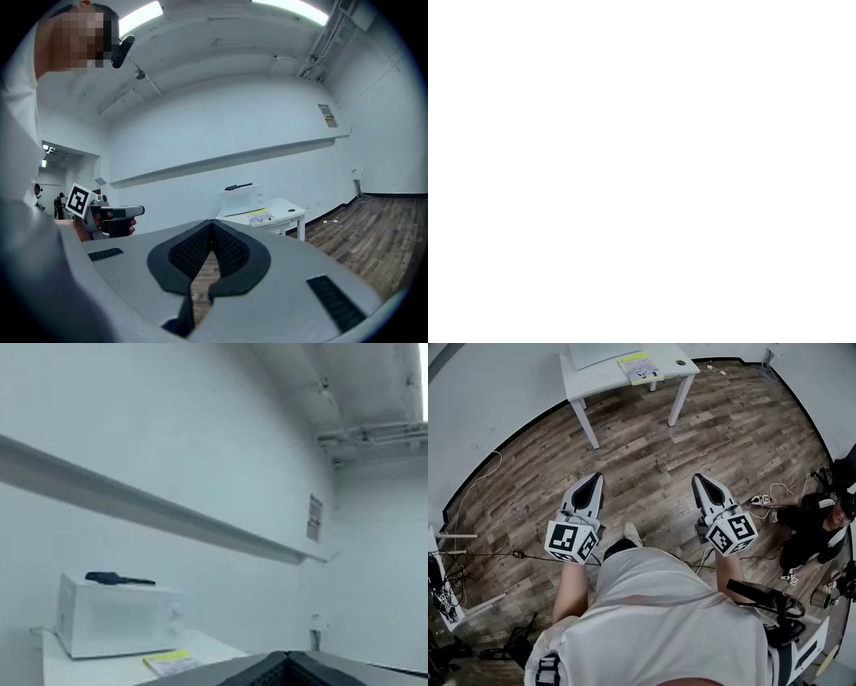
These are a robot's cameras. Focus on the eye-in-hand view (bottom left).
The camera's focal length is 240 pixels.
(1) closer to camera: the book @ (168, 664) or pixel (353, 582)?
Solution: the book @ (168, 664)
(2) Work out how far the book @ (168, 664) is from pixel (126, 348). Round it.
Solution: 1.5 metres
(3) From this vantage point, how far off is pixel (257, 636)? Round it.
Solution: 2.2 metres
